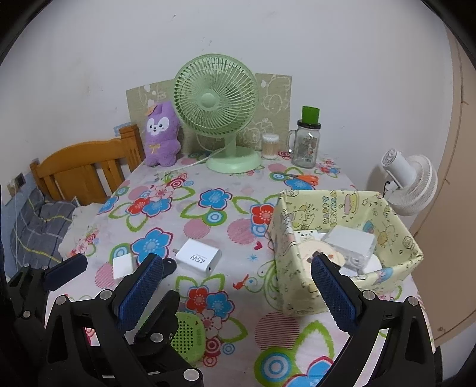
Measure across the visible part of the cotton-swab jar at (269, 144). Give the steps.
Real size ≈ 8.5 cm
Opposite edges: (269, 159), (270, 133)
Size in pixels = √((270 − 269)² + (159 − 133)²) = 26 px
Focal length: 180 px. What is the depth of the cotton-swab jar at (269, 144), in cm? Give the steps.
Depth = focal length × real size / size in pixels = 180 × 8.5 / 26 = 58.8 cm
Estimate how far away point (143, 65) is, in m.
0.441
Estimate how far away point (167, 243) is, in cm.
31.1
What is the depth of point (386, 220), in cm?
22.4
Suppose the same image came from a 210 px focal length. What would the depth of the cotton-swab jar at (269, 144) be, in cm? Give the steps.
Depth = focal length × real size / size in pixels = 210 × 8.5 / 26 = 68.7 cm
